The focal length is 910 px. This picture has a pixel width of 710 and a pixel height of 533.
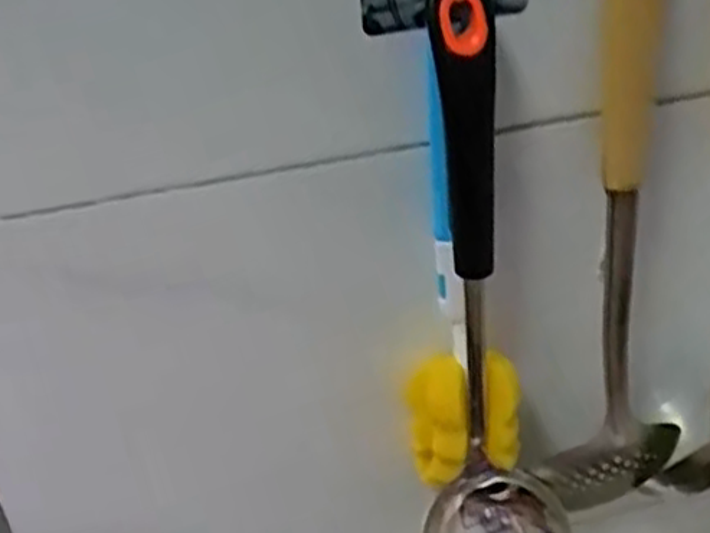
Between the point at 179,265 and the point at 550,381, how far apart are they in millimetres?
266

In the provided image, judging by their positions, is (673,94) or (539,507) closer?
(673,94)

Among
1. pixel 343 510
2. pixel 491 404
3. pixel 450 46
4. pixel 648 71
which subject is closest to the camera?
pixel 450 46

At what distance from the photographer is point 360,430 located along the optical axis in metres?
0.519

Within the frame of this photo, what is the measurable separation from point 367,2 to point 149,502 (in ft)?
1.010

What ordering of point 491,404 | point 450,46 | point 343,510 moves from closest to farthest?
1. point 450,46
2. point 491,404
3. point 343,510

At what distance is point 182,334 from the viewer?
461mm

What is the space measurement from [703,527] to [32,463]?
1.575 ft

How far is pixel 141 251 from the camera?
41.8 centimetres

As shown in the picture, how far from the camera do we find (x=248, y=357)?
0.477m

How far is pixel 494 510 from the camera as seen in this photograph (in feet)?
1.648

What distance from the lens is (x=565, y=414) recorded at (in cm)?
59.4

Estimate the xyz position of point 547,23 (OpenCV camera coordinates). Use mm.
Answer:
(87, -110, 418)

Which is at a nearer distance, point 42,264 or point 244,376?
point 42,264

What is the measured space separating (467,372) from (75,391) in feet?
0.681

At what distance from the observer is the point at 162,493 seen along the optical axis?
0.519 metres

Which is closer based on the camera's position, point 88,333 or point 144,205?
point 144,205

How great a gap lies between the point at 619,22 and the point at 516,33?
0.148ft

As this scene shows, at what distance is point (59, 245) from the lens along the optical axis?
40.8 centimetres

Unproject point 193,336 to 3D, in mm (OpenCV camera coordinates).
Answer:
(-83, 36, 462)

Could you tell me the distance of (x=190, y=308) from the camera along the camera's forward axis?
0.450 metres

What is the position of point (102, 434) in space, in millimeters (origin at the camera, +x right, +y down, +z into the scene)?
(-139, 92, 494)

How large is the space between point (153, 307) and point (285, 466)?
0.138 meters
